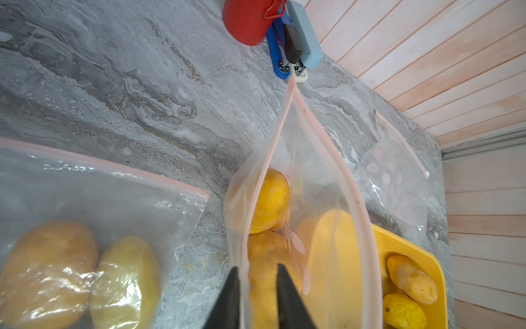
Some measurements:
Would panning the wrist camera slightly right bring the yellow tray at column 391, row 244 nearer the image centre?
yes
Were the yellow potato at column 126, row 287 moved across to the gripper's other side, would it appear right of the gripper in the image?
yes
After spinning the image half a turn, is the plastic bag at column 79, row 203 on the right-hand side?
yes
